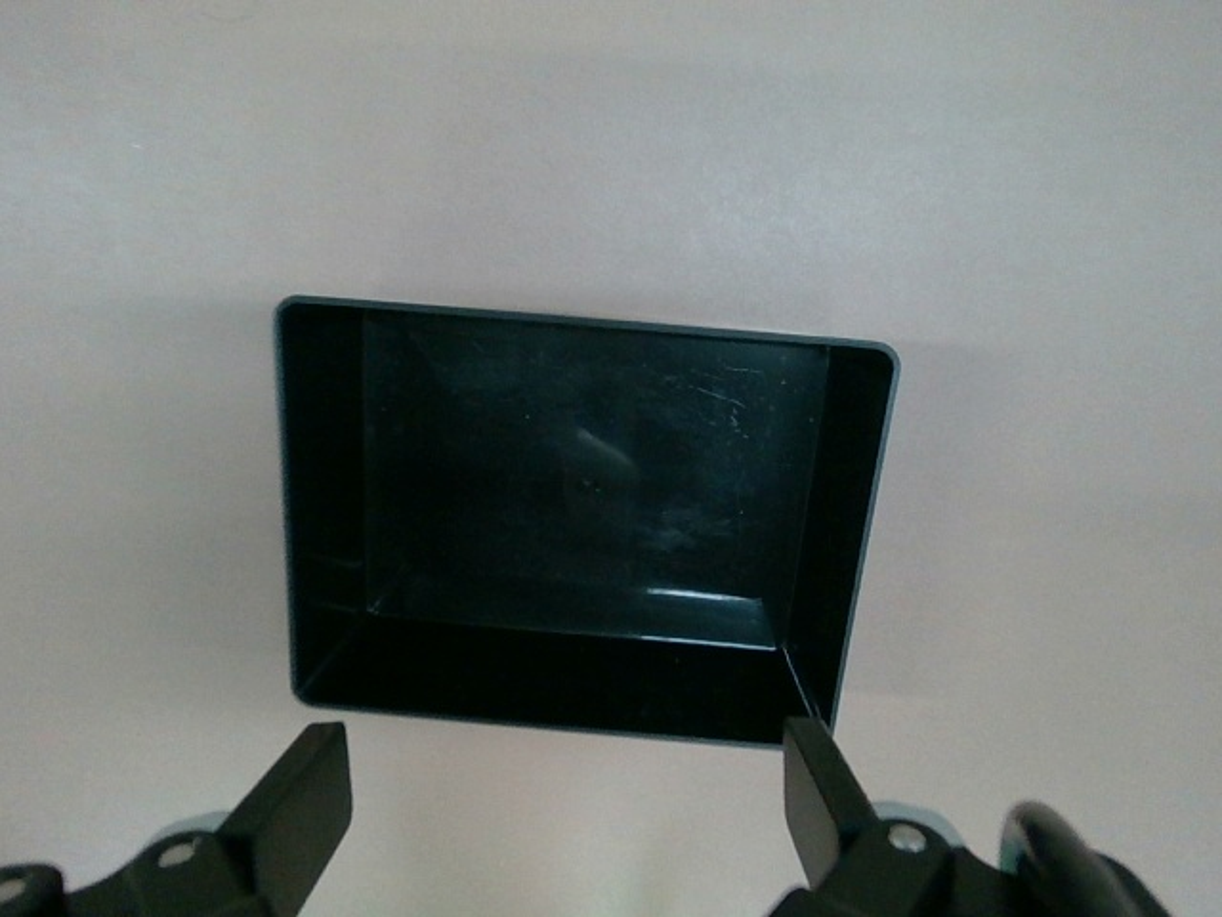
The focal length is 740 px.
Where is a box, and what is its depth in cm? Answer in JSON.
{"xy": [579, 524], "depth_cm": 51.5}
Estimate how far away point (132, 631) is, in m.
0.552
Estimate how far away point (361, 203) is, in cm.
46.4
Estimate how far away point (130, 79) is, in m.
0.449
